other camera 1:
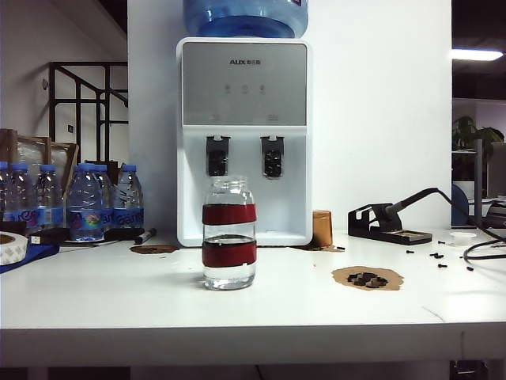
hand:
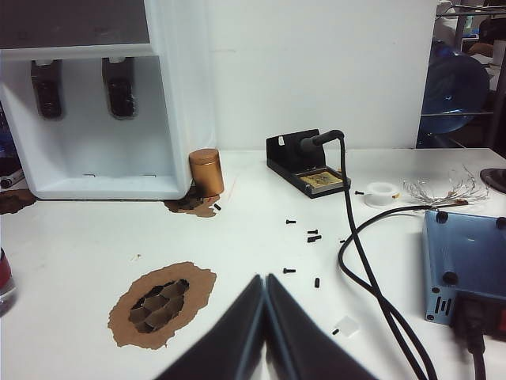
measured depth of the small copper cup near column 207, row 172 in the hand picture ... 56 cm
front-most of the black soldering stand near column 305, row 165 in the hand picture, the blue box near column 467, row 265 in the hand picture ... the blue box
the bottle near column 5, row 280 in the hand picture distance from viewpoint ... 35 cm
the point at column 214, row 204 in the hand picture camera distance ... 54 cm
